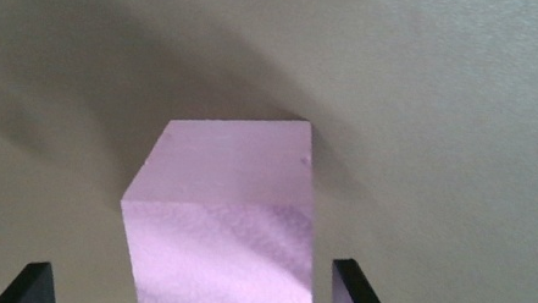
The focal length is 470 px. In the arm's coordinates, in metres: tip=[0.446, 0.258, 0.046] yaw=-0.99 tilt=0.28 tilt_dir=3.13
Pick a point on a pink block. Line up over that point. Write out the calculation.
Pink block: at (217, 207)
Spot straight below the gripper: (193, 267)
Error right in the picture ≈ 0.011 m
Error up in the picture ≈ 0.033 m
Picture right, in the arm's axes = (cos(yaw), sin(yaw)) = (cos(-0.99), sin(-0.99)) = (0.549, -0.836)
Picture up, in the arm's axes = (-sin(yaw), cos(yaw)) = (0.836, 0.549)
Move = error right · picture right + error up · picture up = 0.011 · (0.549, -0.836) + 0.033 · (0.836, 0.549) = (0.034, 0.009) m
Goal = tip + move = (0.446, 0.258) + (0.034, 0.009) = (0.480, 0.267) m
Distance to move = √(0.034² + 0.009²) = 0.035 m
Already lined up (within 0.02 m)? 0.035 ≥ 0.02, so no
